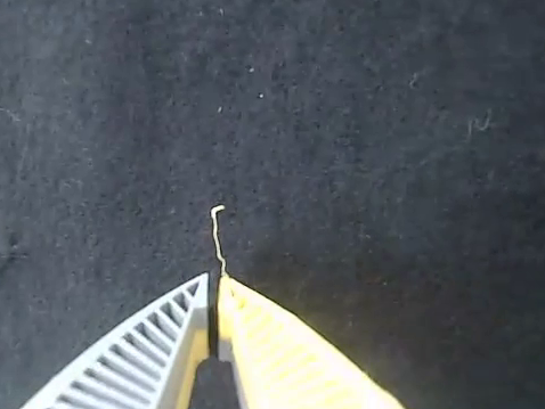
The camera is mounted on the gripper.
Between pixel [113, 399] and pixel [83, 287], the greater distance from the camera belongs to pixel [83, 287].
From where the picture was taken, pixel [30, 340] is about 0.144 m away.
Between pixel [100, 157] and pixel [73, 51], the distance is 0.033 m.
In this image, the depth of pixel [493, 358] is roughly 0.125 m.
